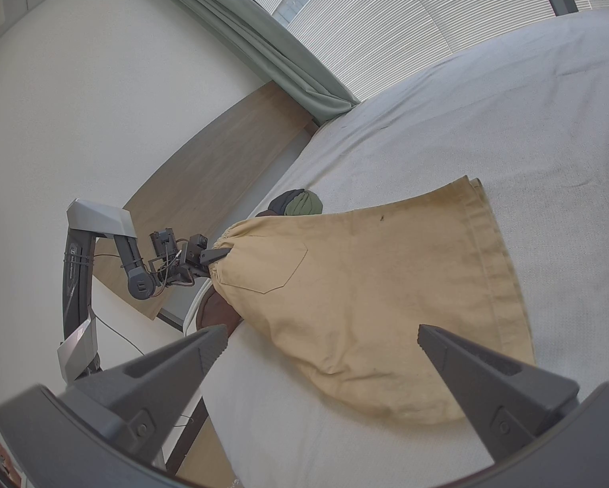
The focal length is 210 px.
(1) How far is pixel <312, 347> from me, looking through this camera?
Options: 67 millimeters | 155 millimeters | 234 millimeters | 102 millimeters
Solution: 234 millimeters
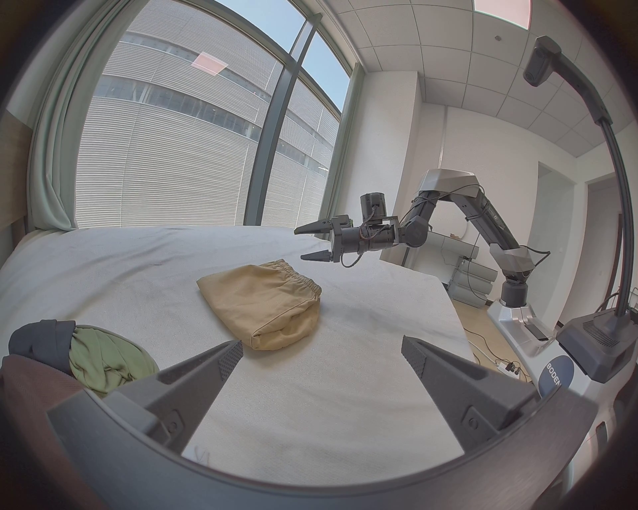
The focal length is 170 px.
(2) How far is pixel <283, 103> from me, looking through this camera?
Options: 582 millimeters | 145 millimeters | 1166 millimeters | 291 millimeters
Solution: 1166 millimeters
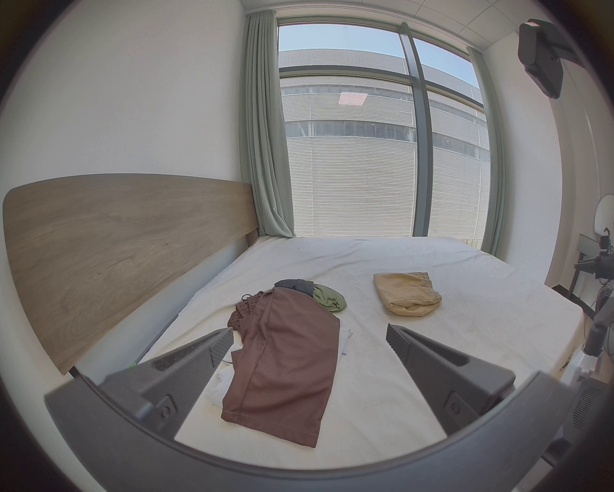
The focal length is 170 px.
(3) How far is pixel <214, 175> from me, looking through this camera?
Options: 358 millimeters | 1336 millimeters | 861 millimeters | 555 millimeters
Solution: 861 millimeters
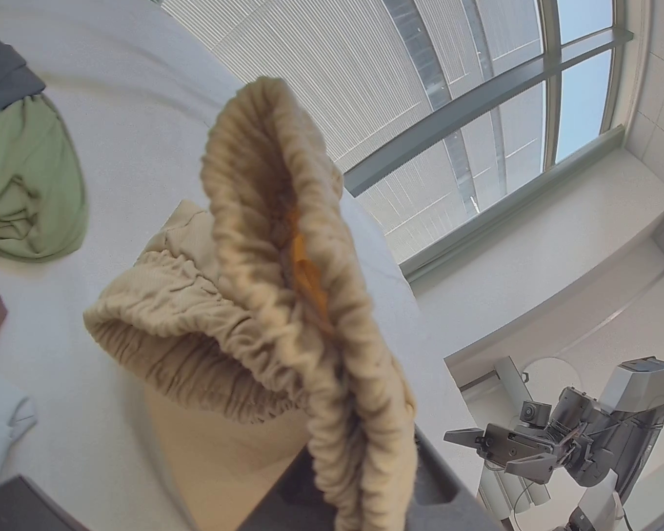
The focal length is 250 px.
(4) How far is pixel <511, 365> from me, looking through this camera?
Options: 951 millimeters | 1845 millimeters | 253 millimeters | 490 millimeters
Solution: 1845 millimeters
